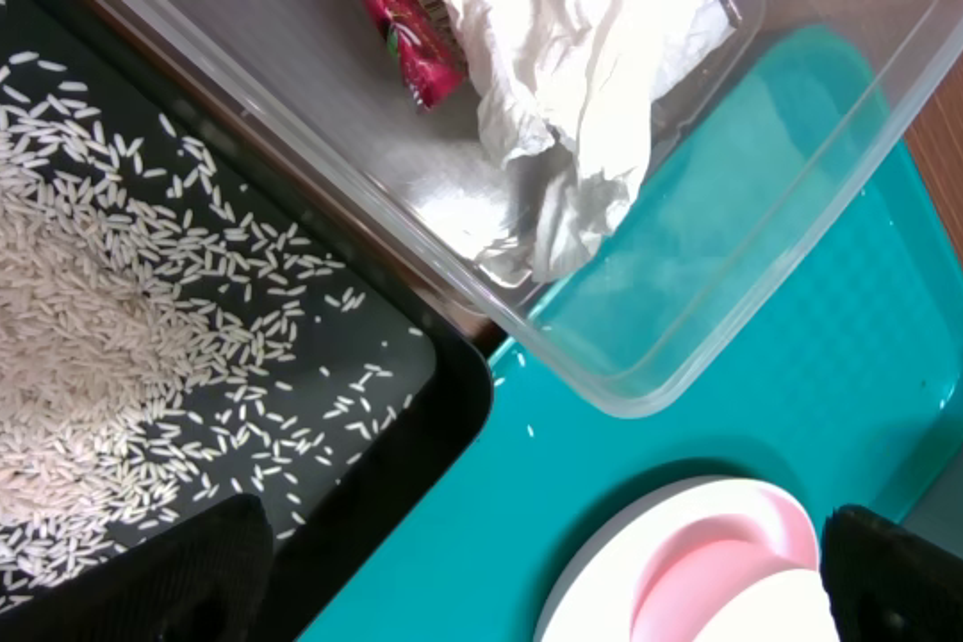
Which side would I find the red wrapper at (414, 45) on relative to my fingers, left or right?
left
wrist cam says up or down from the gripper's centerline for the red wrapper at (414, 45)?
up
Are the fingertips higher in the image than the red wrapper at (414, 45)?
no
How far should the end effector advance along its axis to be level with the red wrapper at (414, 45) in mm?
119 millimetres
